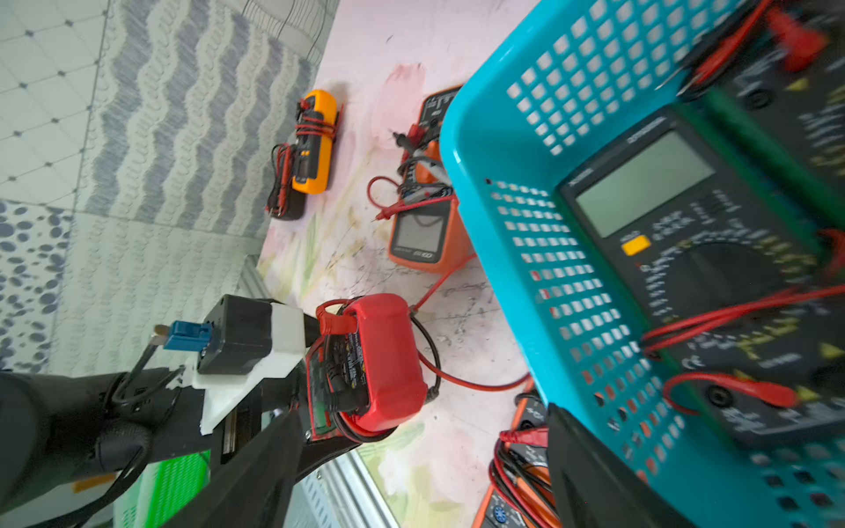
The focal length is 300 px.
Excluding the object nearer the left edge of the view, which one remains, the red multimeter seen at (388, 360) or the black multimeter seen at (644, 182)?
The black multimeter

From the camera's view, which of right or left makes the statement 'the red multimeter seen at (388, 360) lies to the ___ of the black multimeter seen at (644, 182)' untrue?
Right

